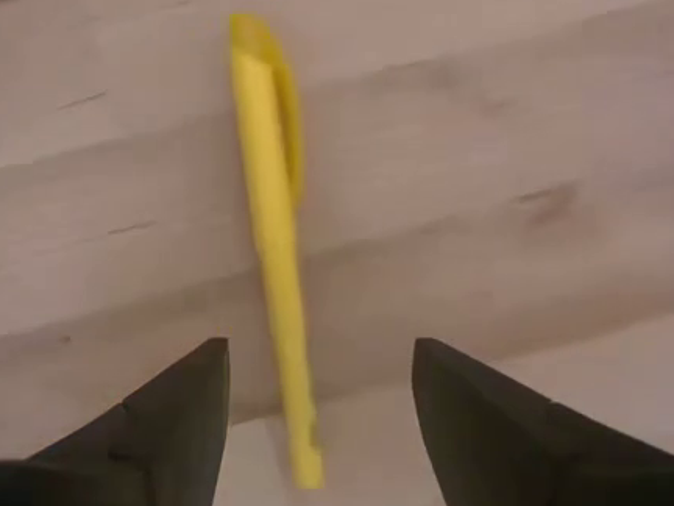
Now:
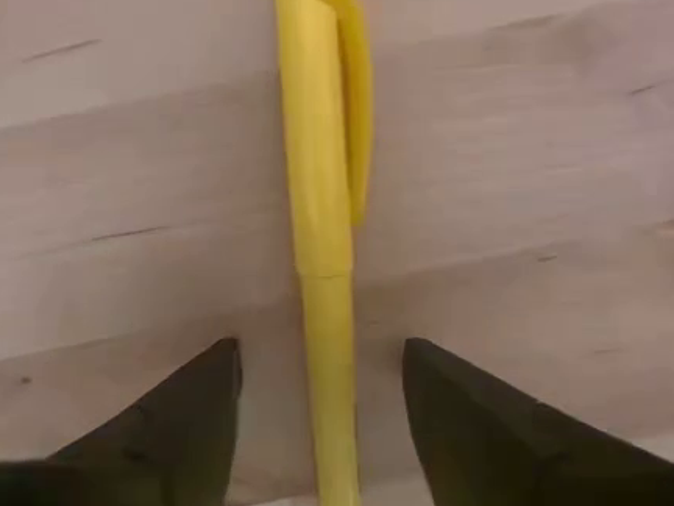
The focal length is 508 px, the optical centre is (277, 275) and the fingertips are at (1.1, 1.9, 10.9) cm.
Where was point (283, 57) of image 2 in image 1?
[237, 99]
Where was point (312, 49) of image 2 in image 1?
[257, 92]
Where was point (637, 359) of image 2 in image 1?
[505, 299]
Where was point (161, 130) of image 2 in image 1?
[152, 155]
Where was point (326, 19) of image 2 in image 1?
[265, 71]
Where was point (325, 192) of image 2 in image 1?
[272, 189]
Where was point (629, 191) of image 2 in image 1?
[492, 178]
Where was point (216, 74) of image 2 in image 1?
[189, 113]
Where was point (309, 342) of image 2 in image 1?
[268, 301]
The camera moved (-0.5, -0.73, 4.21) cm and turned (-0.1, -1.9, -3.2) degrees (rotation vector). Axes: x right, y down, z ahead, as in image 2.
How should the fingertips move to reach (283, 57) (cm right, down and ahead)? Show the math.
In image 1: (237, 99)
Lens distortion: small
With the camera's turn undone = (237, 99) rotated by (0.1, 1.9, 3.2) degrees = (264, 97)
Parallax in y = 97 - 57 = 40 px
Pixels from centre = 97 - 275 = -178 px
Depth = (focal length * move down - pixels from centre * move ahead) / parallax = (508 * (-0.73) - (-178) * 4.21) / 40 = (-370.84 - (-749.38)) / 40 = 378.54 / 40 = 9.5 cm
Right of the camera = (x - centre x) * depth / focal length = (283 - 277) * 9.5 / 508 = 0.1 cm
Down from the camera = (y - centre y) * depth / focal length = (57 - 275) * 9.5 / 508 = -4.1 cm
From the fingertips = (right, down, depth) - fingertips = (0.1, -4.1, 9.5) - (1.1, 1.9, 10.9) = (-1.0, -6.0, -1.4) cm
Would closing now pinch that exact spot? no
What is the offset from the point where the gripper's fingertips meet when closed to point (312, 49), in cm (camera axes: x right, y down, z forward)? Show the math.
In image 1: (257, 92)
Lens distortion: small
With the camera's turn undone = (257, 92) rotated by (0.1, 1.9, 3.2) degrees = (284, 91)
Parallax in y = 91 - 49 = 42 px
Pixels from centre = 91 - 275 = -184 px
Depth = (focal length * move down - pixels from centre * move ahead) / parallax = (508 * (-0.73) - (-184) * 4.21) / 42 = (-370.84 - (-774.64)) / 42 = 403.8 / 42 = 9.6 cm
Right of the camera = (x - centre x) * depth / focal length = (312 - 277) * 9.6 / 508 = 0.7 cm
Down from the camera = (y - centre y) * depth / focal length = (49 - 275) * 9.6 / 508 = -4.3 cm
From the fingertips = (right, down, depth) - fingertips = (0.7, -4.3, 9.6) - (1.1, 1.9, 10.9) = (-0.4, -6.2, -1.3) cm
Would closing now pinch that exact spot? no
